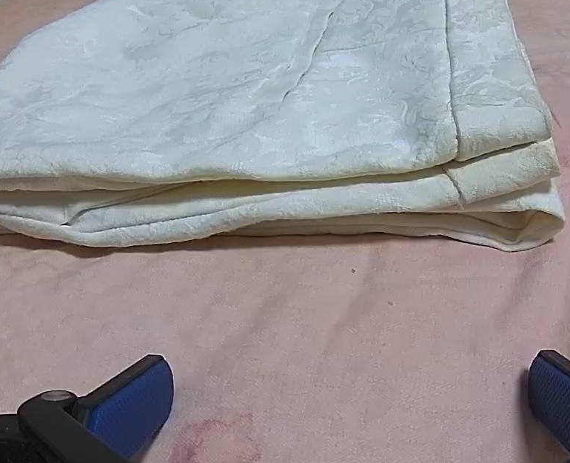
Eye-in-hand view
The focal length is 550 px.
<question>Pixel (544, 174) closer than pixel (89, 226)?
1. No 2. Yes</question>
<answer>2</answer>
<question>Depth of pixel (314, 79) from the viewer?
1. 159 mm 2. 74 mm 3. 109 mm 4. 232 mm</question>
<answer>4</answer>
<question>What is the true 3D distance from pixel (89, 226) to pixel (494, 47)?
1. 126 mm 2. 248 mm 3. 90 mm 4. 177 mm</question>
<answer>4</answer>
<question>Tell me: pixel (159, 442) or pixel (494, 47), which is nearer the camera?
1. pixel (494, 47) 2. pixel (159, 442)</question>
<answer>2</answer>
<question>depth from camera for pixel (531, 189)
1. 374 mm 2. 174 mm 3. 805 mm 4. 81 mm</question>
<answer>2</answer>
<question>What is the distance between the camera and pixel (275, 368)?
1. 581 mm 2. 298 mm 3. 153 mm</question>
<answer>3</answer>
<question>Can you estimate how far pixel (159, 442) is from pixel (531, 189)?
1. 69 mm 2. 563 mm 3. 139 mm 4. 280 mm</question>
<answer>3</answer>
